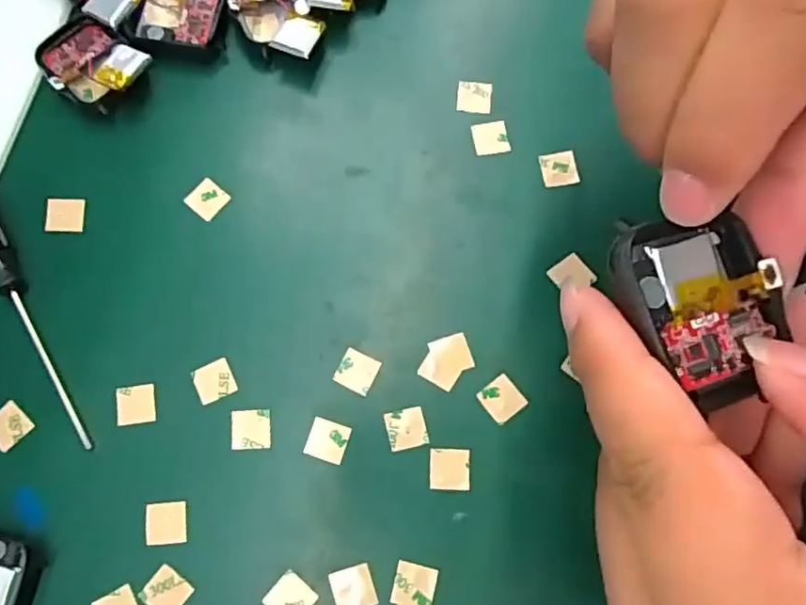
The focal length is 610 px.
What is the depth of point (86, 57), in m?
0.265
